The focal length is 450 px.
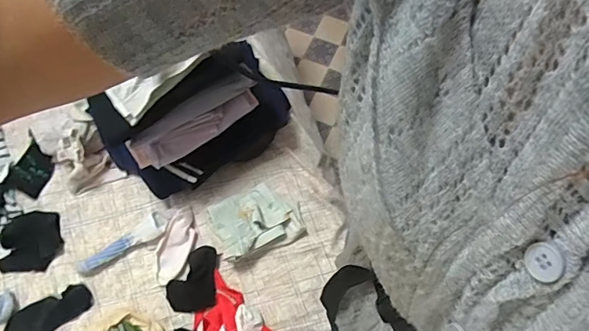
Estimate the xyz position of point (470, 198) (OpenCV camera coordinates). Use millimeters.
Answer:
(72, 14, 183)

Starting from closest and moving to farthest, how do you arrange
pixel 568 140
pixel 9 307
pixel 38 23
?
pixel 568 140, pixel 38 23, pixel 9 307

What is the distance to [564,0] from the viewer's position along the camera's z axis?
0.139m

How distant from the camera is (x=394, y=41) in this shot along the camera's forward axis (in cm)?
17.7

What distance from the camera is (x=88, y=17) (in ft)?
0.629

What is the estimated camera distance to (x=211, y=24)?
0.215 metres

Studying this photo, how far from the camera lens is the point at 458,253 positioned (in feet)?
0.652

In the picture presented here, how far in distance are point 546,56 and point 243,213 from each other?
0.745 metres

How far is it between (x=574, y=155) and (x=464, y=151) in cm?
3.8

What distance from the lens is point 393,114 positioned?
0.604ft

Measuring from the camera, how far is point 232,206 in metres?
0.862

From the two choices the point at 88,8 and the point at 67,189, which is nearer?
the point at 88,8

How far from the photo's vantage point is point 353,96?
21.9 centimetres

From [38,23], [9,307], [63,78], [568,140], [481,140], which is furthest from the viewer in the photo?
[9,307]

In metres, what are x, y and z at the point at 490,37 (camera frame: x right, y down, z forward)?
(0.069, -0.045, 0.157)

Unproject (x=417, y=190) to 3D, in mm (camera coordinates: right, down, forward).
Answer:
(54, 11, 198)

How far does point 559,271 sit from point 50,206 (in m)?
0.961

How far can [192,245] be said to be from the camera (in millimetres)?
865

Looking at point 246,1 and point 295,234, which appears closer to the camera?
point 246,1

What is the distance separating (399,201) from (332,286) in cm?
20.7

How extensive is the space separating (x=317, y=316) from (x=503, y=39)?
0.745 m

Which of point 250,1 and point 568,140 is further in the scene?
point 250,1

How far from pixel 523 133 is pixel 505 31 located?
0.038m
